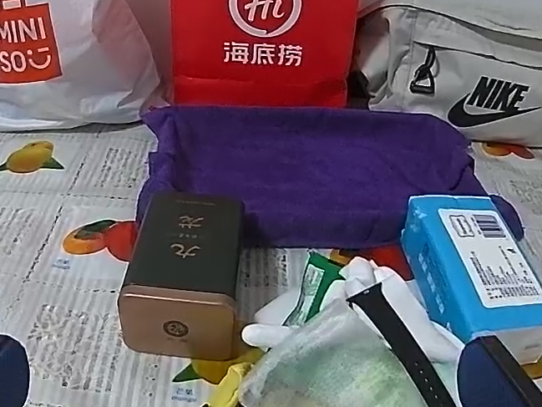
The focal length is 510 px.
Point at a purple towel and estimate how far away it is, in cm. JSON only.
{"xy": [303, 172], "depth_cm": 56.6}
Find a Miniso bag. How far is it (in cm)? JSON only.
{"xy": [36, 13], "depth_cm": 49.3}
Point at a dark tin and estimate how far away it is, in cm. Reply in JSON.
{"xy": [182, 272], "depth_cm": 35.0}
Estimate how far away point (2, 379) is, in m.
0.093
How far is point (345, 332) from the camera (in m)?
0.321
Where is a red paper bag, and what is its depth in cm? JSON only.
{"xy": [265, 5], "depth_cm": 58.2}
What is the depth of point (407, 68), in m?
0.637
